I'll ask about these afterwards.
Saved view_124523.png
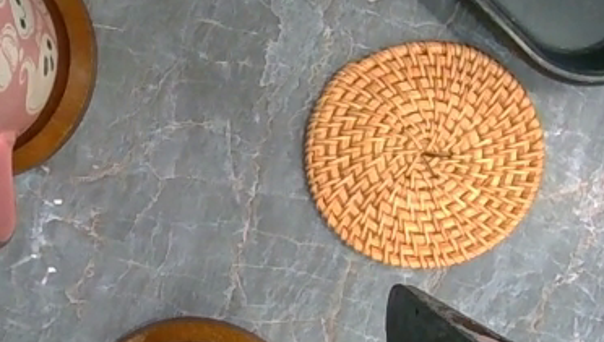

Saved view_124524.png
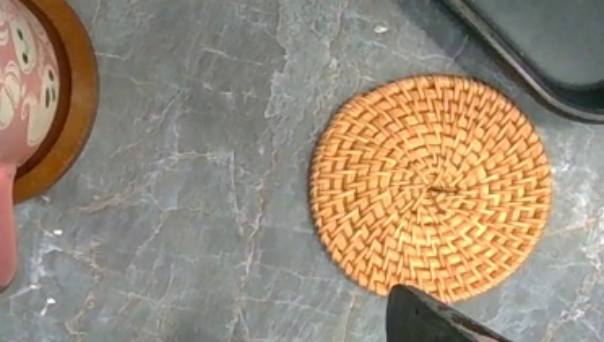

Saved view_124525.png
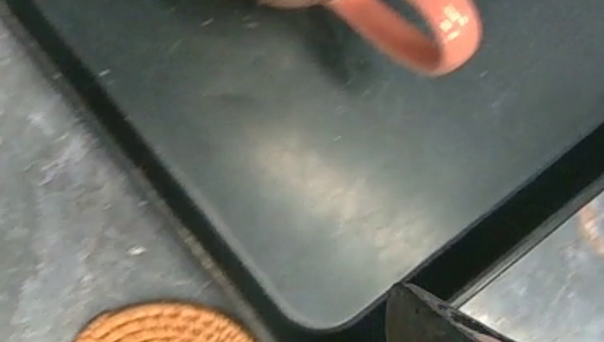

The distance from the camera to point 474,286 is 297 mm.
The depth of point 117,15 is 292 mm.
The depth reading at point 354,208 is 311 mm.
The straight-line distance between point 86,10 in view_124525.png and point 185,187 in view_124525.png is 85 mm.
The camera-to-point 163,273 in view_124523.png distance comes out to 309 mm.
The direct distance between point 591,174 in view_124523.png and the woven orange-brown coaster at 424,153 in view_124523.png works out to 73 mm.
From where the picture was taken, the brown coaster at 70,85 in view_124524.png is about 288 mm away.
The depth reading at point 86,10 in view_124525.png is 289 mm.
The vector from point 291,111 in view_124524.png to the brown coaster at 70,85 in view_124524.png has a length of 95 mm.
